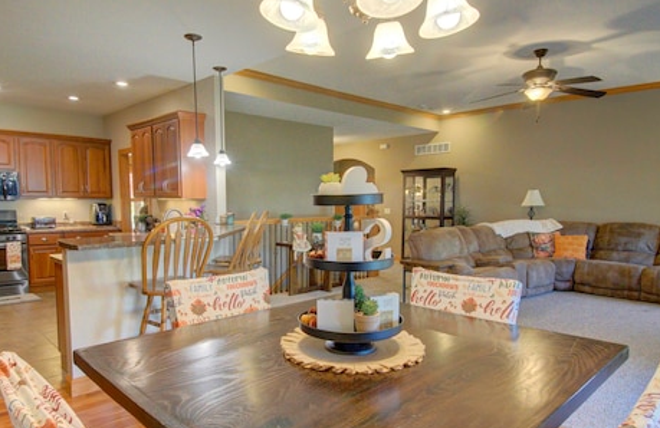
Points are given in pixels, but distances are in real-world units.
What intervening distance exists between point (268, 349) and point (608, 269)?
5.79 metres

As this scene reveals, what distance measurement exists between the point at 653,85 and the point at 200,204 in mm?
6154

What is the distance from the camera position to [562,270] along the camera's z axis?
6.08 meters

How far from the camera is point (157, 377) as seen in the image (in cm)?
116

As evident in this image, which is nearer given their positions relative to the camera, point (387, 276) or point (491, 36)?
point (491, 36)

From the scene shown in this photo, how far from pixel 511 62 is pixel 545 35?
0.83 m

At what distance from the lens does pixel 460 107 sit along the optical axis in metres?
7.68

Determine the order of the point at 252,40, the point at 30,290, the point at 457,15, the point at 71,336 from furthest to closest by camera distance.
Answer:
the point at 30,290, the point at 252,40, the point at 71,336, the point at 457,15

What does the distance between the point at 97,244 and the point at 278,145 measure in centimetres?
464

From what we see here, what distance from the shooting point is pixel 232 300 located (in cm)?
189

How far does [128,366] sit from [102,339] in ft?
6.76

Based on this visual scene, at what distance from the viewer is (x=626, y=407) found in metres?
2.68

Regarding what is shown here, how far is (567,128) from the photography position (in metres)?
7.09

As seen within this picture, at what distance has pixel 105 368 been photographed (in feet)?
4.01

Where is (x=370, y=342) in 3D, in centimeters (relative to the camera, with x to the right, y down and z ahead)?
(12, 40, 135)

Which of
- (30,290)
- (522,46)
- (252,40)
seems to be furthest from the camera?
(30,290)

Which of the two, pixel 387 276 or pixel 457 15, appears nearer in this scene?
pixel 457 15

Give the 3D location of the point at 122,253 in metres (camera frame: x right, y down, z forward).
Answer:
(-1.45, 0.28, 3.08)

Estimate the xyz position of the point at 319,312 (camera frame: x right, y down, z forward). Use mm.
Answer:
(-30, 286, 1274)

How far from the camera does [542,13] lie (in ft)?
12.5

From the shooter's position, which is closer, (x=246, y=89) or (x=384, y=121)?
(x=246, y=89)

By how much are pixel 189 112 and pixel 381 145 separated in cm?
517

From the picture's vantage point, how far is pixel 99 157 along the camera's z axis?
683 cm
